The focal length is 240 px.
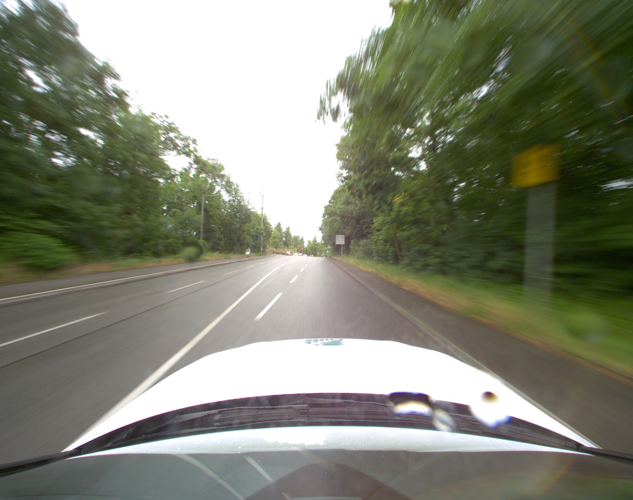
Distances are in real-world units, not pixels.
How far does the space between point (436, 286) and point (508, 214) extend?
2.61 m

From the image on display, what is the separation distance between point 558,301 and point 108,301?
11474 millimetres

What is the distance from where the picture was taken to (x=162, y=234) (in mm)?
22361

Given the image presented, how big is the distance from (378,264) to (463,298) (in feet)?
36.3

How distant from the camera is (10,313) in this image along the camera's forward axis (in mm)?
5880

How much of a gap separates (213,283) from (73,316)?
529cm

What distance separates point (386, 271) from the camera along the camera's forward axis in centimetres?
1198

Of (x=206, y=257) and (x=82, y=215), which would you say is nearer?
(x=82, y=215)

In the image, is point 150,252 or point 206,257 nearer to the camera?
point 150,252

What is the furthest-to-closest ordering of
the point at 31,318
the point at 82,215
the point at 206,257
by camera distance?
the point at 206,257, the point at 82,215, the point at 31,318

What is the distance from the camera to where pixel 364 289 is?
906 centimetres

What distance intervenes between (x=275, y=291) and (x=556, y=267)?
25.3 ft

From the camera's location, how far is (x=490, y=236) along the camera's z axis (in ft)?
21.6

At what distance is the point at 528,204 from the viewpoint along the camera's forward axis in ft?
18.4

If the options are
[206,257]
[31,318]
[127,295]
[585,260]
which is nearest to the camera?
[585,260]

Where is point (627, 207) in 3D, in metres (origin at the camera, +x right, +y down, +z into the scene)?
(5.20, -0.70, 4.02)

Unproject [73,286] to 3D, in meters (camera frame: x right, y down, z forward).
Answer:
(-9.65, 1.46, 9.24)

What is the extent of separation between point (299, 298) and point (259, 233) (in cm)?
5246

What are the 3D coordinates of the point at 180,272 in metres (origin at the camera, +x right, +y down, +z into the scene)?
(-9.53, 1.57, 16.03)

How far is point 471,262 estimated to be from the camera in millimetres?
7820

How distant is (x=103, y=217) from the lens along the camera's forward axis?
14.3 metres

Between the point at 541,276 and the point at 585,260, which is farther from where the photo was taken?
the point at 541,276

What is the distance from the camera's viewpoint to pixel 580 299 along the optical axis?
4942mm
